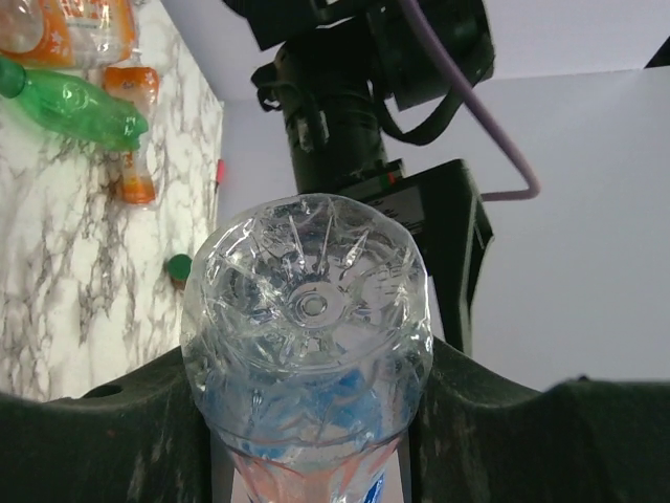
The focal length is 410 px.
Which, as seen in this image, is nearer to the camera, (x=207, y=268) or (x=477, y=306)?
(x=207, y=268)

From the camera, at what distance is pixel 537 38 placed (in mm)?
785

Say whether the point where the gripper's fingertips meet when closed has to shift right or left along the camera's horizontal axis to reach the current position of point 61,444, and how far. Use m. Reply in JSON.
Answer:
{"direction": "left", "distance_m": 0.027}

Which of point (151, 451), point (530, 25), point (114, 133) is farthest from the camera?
point (530, 25)

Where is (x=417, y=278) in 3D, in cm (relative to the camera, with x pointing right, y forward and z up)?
(1.8, 9.2, -0.5)

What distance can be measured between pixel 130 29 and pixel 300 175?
14.31 inches

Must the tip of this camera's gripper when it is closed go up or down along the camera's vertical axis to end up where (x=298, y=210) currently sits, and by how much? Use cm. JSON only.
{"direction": "up", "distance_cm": 3.0}

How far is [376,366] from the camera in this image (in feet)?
0.270

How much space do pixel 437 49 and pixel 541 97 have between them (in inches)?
31.59

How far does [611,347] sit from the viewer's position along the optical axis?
0.733 meters

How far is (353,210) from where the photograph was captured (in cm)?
10.1

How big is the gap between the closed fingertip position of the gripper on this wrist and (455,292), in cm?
5.2

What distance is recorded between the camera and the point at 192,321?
3.38 inches

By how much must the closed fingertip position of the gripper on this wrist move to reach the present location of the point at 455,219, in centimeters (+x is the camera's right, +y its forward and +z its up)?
(5.2, 1.3, 3.3)

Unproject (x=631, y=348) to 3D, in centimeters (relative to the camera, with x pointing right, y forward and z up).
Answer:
(52.9, 73.0, -16.9)

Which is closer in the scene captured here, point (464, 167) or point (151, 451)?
point (151, 451)

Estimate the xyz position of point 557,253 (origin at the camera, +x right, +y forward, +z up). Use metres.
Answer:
(0.422, 0.785, 0.003)

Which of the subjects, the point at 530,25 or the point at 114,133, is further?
the point at 530,25

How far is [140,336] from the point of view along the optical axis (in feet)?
1.911

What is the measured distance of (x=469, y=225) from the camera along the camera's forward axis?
0.161 meters

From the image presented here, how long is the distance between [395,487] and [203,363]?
734 mm

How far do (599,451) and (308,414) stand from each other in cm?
5.5

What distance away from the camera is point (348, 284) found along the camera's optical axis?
9.2cm

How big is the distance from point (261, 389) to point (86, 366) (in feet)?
1.611

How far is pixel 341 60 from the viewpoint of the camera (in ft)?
0.764

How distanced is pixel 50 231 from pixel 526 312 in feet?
2.448

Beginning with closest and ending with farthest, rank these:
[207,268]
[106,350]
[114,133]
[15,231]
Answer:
[207,268]
[15,231]
[114,133]
[106,350]
